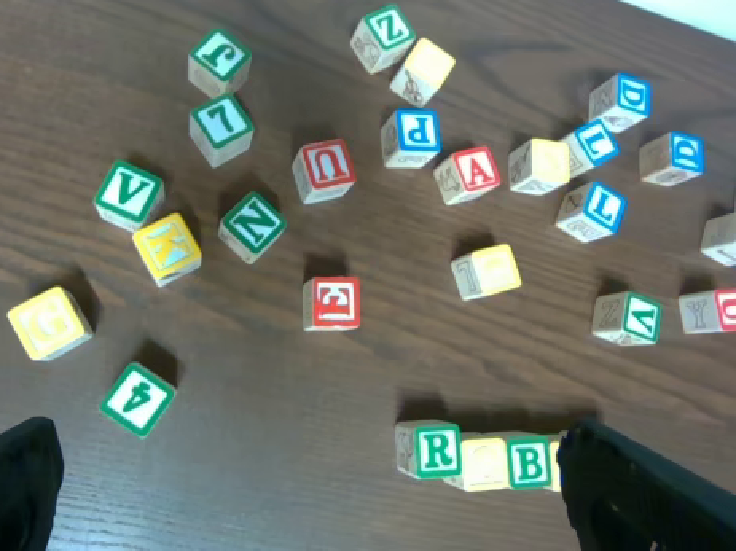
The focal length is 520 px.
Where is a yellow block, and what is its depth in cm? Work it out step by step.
Position in the image: (45, 319)
Opposite edges: (21, 340), (78, 309)
Size in the image = √((78 - 21)² + (340 - 309)²) = 65 px
True size ≈ 3.2 cm
Distance from the camera = focal length × true size / size in the image = 520 × 3.2 / 65 = 25.6 cm
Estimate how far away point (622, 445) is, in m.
0.080
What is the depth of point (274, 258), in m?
0.340
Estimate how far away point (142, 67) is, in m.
0.346
